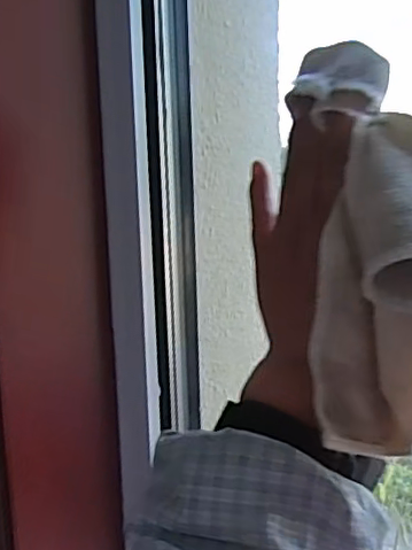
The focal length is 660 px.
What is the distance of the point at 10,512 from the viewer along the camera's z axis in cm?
49.7

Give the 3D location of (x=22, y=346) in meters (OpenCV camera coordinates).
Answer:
(-0.137, 0.053, 0.497)

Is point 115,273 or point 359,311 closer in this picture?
point 359,311

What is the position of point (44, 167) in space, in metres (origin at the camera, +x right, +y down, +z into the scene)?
(-0.124, -0.082, 0.510)

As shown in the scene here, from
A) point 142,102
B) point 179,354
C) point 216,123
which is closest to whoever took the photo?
point 142,102

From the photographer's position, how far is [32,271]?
1.653 ft

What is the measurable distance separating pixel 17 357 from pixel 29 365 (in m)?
0.016

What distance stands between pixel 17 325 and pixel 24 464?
0.108 meters

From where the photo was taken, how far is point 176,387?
0.543 metres

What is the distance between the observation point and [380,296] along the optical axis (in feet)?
0.904

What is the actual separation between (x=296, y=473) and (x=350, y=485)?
2.8 centimetres

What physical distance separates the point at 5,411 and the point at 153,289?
0.465 ft

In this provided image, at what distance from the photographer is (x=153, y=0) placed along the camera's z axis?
0.489 meters

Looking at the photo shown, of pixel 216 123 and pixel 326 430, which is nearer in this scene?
pixel 326 430

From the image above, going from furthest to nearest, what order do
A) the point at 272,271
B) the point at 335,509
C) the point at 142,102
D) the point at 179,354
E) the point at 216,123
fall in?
1. the point at 216,123
2. the point at 179,354
3. the point at 142,102
4. the point at 272,271
5. the point at 335,509

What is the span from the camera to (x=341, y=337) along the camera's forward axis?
30.3 centimetres

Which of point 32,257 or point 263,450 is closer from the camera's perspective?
point 263,450

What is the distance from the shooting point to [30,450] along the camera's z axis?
51.2cm

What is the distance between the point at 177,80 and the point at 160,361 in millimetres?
219

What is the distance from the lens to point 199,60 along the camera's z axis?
1.905 ft

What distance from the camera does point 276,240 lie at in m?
0.379

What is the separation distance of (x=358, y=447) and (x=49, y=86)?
1.162ft

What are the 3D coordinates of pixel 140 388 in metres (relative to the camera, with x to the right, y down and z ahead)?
(-0.052, 0.091, 0.532)
